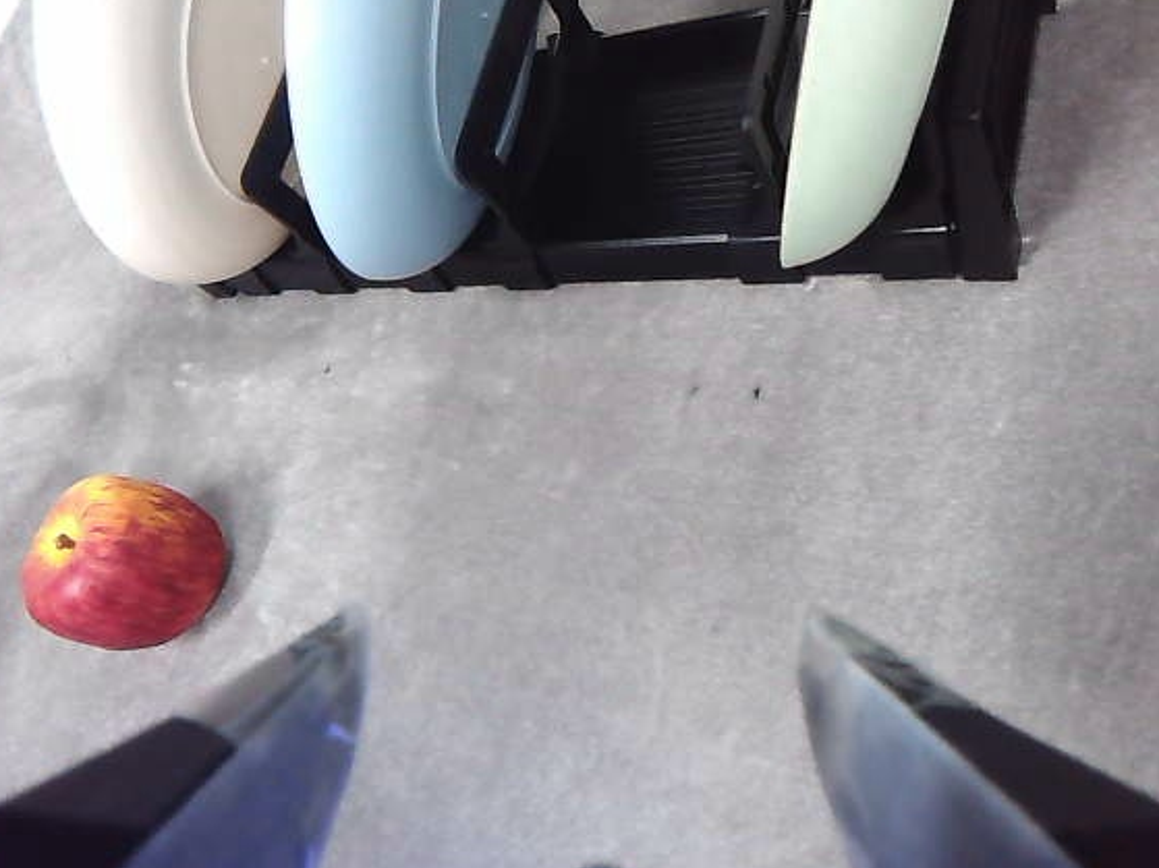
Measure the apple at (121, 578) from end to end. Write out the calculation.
Actual span ~ 7.1 cm
Edges: (93, 646), (161, 484)
Span in pixels = sqrt((161 - 93)**2 + (646 - 484)**2) = 176 px
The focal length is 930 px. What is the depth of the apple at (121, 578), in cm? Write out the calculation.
Depth = focal length * actual span / span in pixels = 930 * 7.1 / 176 = 37.5 cm
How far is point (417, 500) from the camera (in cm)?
38.4
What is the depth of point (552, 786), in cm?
31.1
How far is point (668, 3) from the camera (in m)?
0.425
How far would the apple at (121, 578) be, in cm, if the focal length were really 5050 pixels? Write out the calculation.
Depth = focal length * actual span / span in pixels = 5050 * 7.1 / 176 = 203.7 cm
